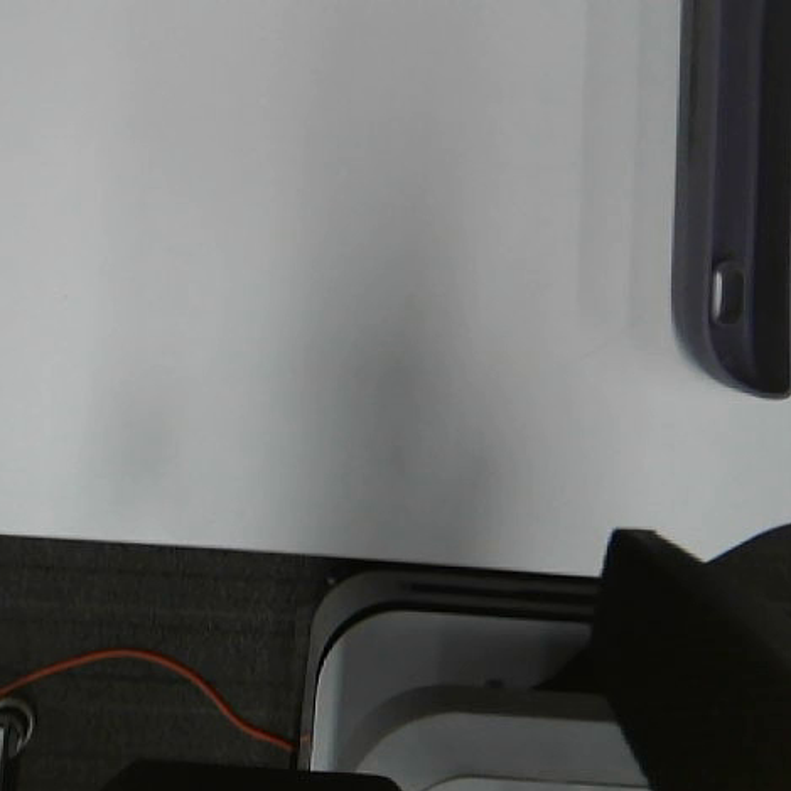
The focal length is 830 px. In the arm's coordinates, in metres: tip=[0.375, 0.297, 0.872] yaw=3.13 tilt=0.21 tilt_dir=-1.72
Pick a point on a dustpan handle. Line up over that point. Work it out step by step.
Dustpan handle: at (736, 188)
Where the gripper would land: (270, 395)
Error right in the image ≈ 0.137 m
Error up in the image ≈ 0.068 m
Image right, in the arm's axes = (cos(yaw), sin(yaw)) = (cos(3.13), sin(3.13)) = (-1.000, 0.012)
Image up, in the arm's axes = (-sin(yaw), cos(yaw)) = (-0.012, -1.000)
Move = error right · image right + error up · image up = 0.137 · (-1.000, 0.012) + 0.068 · (-0.012, -1.000) = (-0.138, -0.066) m
Goal = tip + move = (0.375, 0.297) + (-0.138, -0.066) = (0.237, 0.231) m
Length of the move = √((-0.138)² + (-0.066)²) = 0.153 m
Lined up before moving (within 0.02 m)? 0.153 ≥ 0.02, so no
